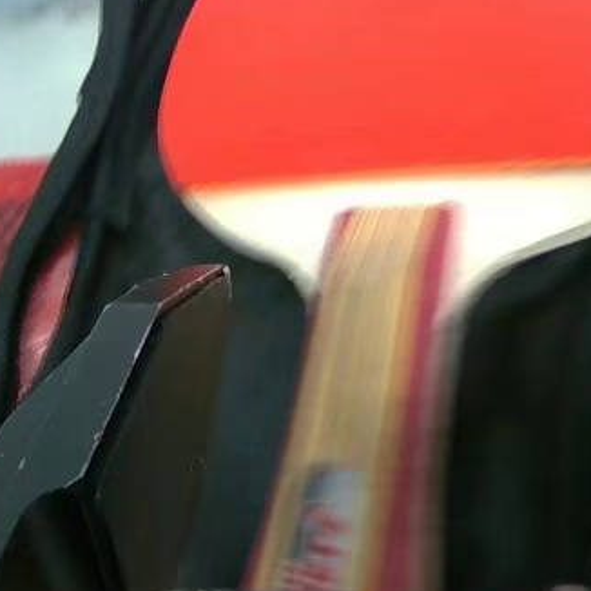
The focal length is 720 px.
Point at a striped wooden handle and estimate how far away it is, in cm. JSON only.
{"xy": [348, 526], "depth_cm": 11.5}
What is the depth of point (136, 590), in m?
0.066
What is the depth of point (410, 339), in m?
0.129
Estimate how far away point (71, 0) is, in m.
0.257
